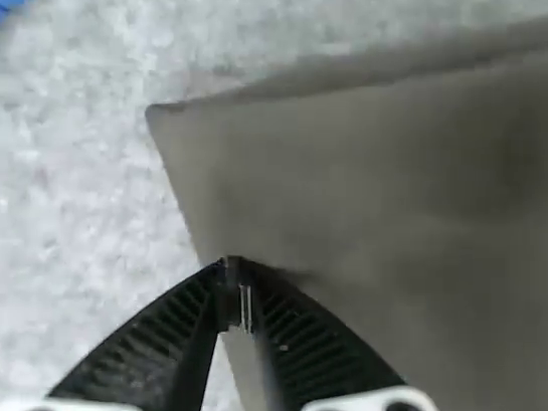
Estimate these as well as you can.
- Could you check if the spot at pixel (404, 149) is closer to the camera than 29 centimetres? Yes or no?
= yes
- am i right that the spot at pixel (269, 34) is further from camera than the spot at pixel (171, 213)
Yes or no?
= no
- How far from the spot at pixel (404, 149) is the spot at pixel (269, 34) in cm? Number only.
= 4.5
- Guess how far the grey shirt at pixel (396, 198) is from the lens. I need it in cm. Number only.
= 12.5
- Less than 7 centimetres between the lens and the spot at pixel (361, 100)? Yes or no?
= no
